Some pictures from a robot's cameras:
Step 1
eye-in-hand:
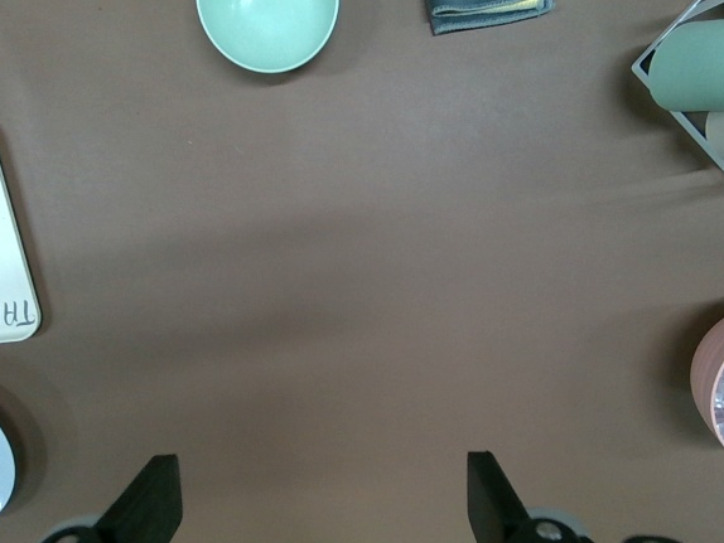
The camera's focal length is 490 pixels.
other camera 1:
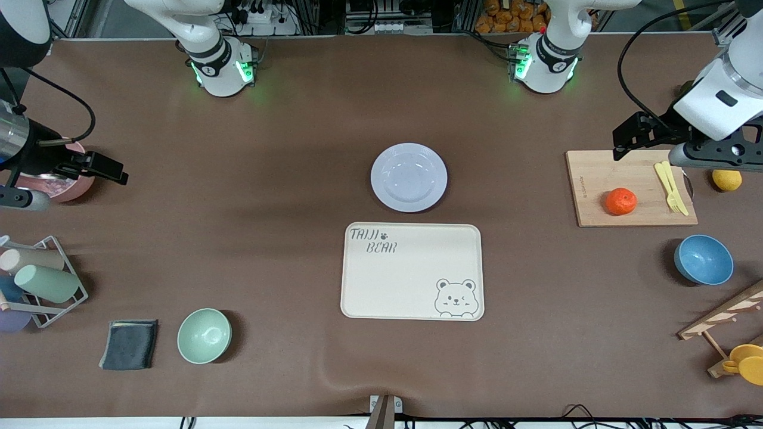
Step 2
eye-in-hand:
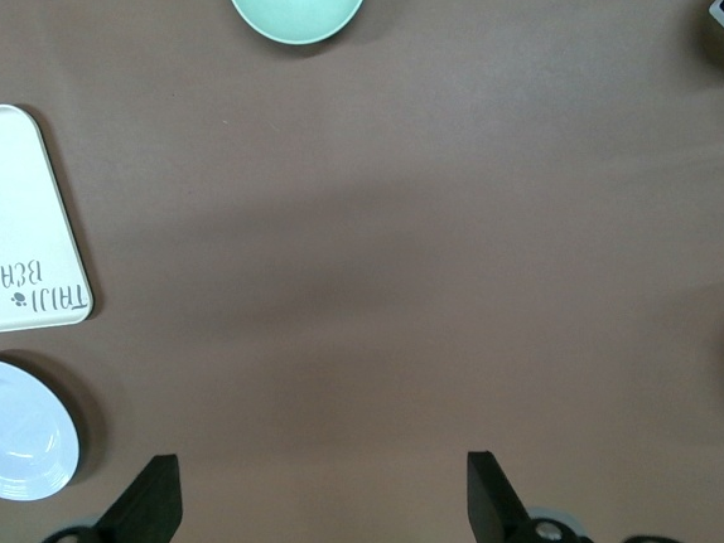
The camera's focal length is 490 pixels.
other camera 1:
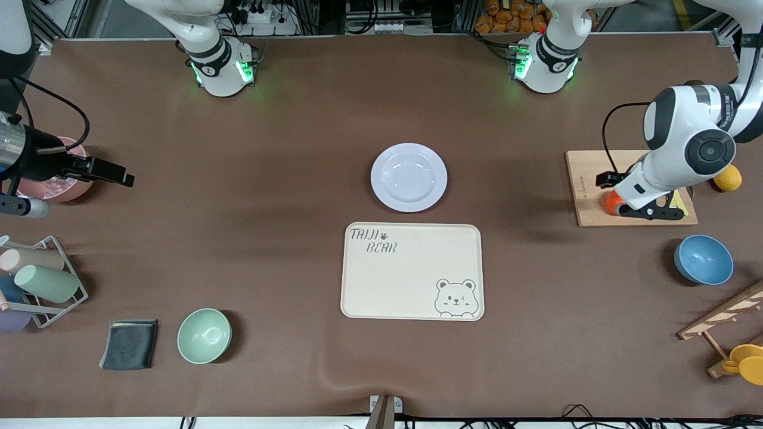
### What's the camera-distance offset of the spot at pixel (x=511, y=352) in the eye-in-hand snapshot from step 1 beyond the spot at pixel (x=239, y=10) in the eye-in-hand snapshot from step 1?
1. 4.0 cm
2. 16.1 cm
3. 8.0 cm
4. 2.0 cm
3

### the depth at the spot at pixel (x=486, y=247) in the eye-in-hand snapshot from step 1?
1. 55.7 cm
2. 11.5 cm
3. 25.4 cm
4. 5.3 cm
1

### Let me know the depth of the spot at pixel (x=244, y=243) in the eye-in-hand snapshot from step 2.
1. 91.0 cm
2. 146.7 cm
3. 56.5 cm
3

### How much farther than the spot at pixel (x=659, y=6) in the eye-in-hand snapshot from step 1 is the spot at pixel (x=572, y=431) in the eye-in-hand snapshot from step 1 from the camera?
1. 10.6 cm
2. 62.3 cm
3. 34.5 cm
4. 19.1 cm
1

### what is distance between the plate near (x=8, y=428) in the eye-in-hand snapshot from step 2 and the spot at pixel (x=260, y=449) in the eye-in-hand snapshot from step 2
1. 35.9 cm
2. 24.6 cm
1

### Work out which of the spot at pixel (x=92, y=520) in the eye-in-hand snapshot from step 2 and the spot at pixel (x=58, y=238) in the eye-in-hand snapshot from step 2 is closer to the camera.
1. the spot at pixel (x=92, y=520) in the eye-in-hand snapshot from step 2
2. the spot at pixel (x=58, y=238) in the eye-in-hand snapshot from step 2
2

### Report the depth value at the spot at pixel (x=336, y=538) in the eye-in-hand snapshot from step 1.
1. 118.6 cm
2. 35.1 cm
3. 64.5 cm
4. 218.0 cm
3

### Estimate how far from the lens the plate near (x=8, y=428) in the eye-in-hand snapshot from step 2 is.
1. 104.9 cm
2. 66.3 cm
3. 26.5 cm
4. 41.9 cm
2

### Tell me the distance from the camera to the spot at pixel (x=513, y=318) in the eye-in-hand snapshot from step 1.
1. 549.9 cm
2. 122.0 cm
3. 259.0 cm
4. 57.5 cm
4

